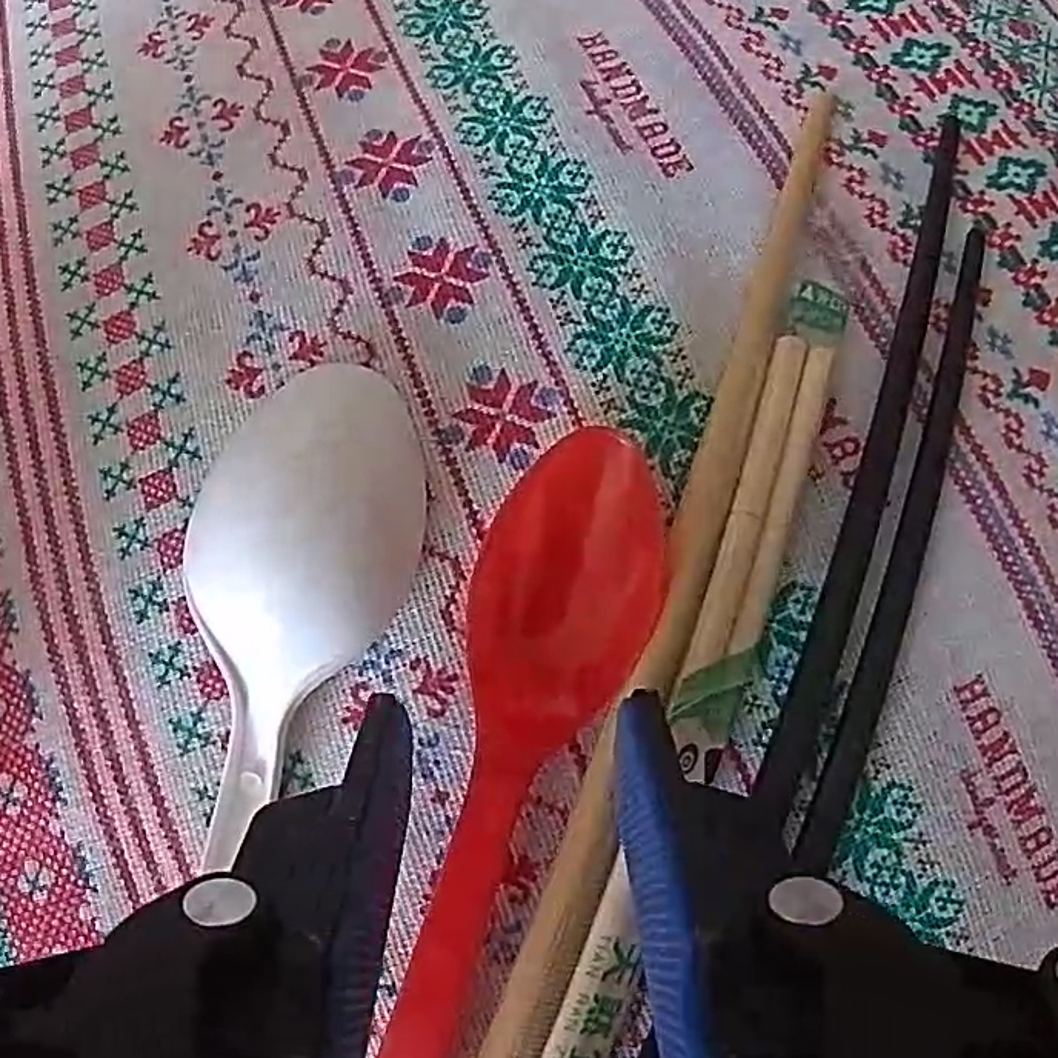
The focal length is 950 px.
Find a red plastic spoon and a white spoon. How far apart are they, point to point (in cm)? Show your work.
Red plastic spoon: at (520, 658), depth ≈ 13.1 cm
White spoon: at (297, 535), depth ≈ 13.0 cm
Offset in the image plane ≈ 3.6 cm
Depth offset = 13.1 - 13.0 = 0.1 cm
Total distance = √(offset in the image plane² + depth offset²) = √(3.6² + 0.1²) = 3.6 cm
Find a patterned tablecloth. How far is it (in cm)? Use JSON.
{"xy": [289, 28], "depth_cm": 18.1}
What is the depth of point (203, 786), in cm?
13.3
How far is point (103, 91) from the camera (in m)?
0.177
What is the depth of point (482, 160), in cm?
16.8
